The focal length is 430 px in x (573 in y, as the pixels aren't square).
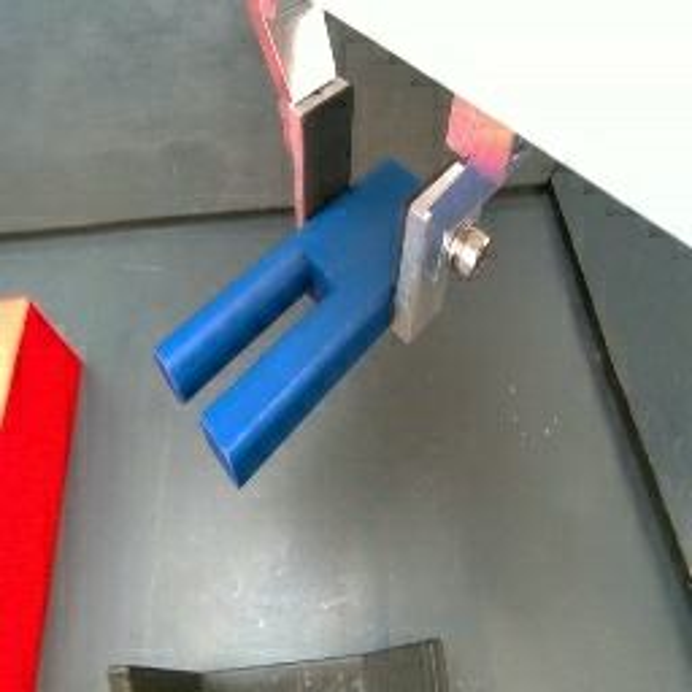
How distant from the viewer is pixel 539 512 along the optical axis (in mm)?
210

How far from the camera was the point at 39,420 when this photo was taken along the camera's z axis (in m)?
0.211

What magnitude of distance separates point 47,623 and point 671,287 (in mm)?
335

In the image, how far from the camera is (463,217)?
121mm

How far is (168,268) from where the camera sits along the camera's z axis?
28.2 centimetres

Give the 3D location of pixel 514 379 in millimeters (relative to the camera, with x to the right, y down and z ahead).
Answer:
(100, 13, 239)

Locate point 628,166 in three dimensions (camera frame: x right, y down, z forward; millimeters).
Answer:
(42, -20, 61)

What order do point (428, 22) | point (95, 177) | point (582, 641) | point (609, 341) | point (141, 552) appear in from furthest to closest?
point (95, 177) > point (609, 341) > point (141, 552) > point (582, 641) > point (428, 22)

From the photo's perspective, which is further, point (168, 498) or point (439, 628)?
point (168, 498)

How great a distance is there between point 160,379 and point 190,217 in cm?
9.7

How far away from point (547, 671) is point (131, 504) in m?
0.208

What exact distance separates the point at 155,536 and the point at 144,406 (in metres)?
0.058

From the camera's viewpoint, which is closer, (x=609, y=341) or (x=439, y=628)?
(x=439, y=628)

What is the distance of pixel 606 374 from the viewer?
0.781 ft

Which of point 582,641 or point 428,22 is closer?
point 428,22

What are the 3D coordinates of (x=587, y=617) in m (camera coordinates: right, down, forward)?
(0.114, 0.092, 0.191)

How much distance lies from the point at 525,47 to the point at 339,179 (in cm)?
10.0

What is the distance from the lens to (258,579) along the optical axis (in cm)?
20.4

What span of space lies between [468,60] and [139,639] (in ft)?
0.715

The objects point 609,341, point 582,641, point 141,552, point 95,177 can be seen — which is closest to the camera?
point 582,641

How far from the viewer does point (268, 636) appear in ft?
0.635

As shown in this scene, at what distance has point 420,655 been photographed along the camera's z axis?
0.159 m

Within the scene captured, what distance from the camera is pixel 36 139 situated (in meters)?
0.279
